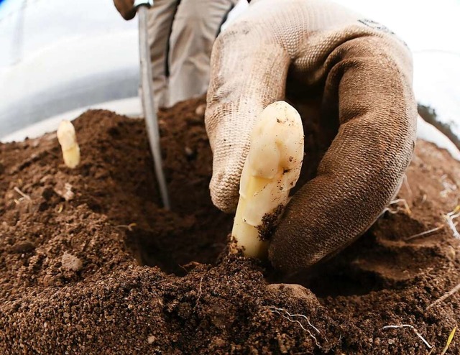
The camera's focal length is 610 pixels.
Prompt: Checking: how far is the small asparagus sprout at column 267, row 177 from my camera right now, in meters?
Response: The depth is 0.251 meters.

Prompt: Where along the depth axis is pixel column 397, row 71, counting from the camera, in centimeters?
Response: 29.0 centimeters, roughly.

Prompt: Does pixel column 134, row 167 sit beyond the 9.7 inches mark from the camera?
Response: yep

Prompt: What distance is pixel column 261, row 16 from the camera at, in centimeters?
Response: It's 32.5 centimeters away.

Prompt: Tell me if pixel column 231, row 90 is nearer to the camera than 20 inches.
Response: yep

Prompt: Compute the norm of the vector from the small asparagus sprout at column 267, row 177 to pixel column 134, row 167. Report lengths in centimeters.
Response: They're about 14.5 centimeters apart.

